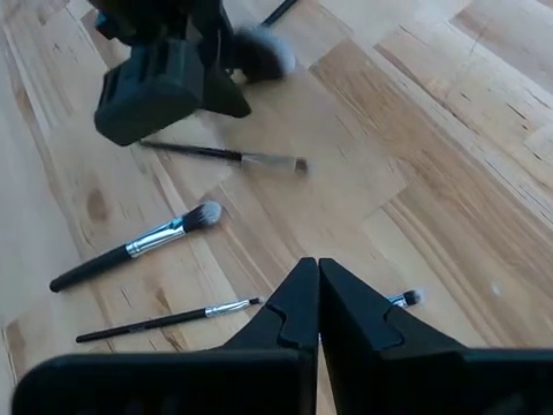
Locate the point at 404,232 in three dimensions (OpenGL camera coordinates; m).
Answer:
(0.074, -0.014, -0.214)

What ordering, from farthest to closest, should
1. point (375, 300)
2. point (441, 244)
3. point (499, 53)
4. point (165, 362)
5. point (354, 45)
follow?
1. point (354, 45)
2. point (499, 53)
3. point (441, 244)
4. point (375, 300)
5. point (165, 362)

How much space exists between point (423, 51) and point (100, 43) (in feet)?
1.01

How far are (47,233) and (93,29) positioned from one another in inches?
8.51

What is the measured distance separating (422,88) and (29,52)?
414 millimetres

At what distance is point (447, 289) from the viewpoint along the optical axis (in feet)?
0.65

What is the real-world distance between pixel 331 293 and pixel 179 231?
0.637 ft

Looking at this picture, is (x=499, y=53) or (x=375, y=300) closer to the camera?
(x=375, y=300)

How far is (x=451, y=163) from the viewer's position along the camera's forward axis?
0.713ft

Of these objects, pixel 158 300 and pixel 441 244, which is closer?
pixel 441 244

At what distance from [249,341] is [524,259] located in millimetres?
184

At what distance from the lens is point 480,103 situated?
0.22 meters

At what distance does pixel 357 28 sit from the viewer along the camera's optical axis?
0.890ft

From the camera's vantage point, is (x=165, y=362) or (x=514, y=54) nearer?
(x=165, y=362)

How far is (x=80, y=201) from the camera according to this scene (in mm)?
313

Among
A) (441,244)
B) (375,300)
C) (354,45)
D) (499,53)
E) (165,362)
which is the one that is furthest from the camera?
(354,45)

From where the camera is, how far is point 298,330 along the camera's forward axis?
64 millimetres

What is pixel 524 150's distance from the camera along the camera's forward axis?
205mm

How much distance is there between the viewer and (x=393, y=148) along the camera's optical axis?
0.23 meters

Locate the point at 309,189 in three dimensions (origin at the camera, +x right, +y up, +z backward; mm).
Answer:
(22, 12, -244)

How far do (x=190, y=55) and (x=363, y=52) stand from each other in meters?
0.14

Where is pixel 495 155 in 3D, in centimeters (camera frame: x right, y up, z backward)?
(12.6, 3.0, -21.0)

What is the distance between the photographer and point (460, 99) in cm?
22.7
